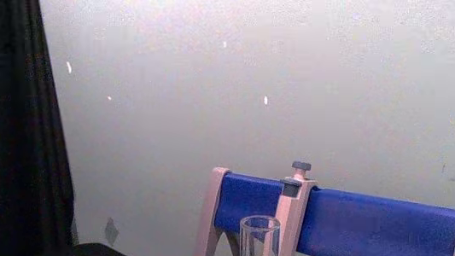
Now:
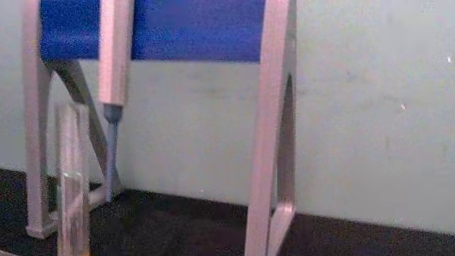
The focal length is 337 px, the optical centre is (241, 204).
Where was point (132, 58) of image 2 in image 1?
[297, 250]
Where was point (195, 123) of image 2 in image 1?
out of view
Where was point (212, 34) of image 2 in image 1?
[386, 251]
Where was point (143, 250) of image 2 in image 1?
out of view
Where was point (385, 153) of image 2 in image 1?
out of view
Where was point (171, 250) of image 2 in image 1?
out of view
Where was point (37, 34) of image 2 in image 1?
[215, 206]
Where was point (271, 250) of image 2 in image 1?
out of view
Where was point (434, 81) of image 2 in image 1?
out of view
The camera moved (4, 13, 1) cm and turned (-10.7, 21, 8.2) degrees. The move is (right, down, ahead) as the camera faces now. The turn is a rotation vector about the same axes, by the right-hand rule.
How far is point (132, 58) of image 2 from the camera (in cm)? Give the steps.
Same point in image 1: (297, 250)
Lens distortion: small
Corrected for the turn = (297, 250) rotated by (10.7, -21, -8.2) degrees = (174, 187)
Shift in y = 187 − 58 = 129 px
Pixels from centre = 187 − 204 = -17 px
Depth = (focal length × move down − pixels from centre × move ahead) / shift = (337 × 13 − (-17) × 1) / 129 = (4381 − (-17)) / 129 = 4398 / 129 = 34.1 cm
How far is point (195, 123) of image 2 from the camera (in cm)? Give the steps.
Same point in image 1: out of view, so can't triangulate
Estimated depth ≈ 48.6 cm
